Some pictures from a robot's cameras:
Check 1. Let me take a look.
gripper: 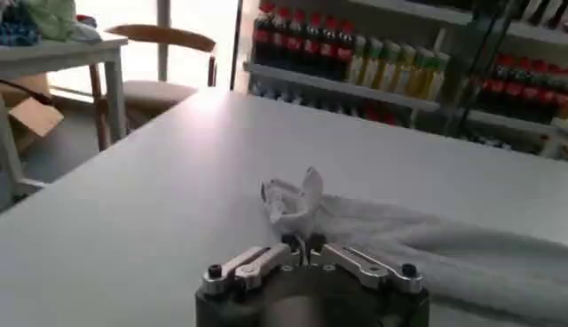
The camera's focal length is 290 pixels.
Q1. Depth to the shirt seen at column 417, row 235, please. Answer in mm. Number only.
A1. 262

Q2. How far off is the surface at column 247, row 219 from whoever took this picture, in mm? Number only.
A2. 262

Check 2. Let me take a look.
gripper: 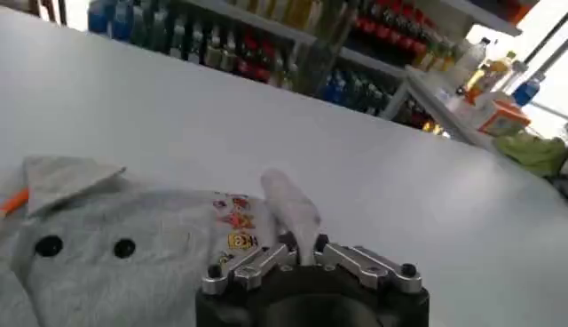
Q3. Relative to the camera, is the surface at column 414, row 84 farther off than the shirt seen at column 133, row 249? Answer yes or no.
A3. Yes

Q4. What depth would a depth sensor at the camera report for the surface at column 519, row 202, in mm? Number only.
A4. 642

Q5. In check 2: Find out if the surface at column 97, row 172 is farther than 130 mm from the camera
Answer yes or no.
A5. Yes

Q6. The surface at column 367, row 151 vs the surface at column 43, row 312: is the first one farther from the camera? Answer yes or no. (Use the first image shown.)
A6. Yes

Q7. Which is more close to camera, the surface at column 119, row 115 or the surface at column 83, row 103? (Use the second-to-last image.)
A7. surface at column 119, row 115

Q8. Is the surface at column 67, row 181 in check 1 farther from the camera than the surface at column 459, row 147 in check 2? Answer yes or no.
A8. No

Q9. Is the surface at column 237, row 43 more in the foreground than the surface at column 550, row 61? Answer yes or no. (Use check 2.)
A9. Yes

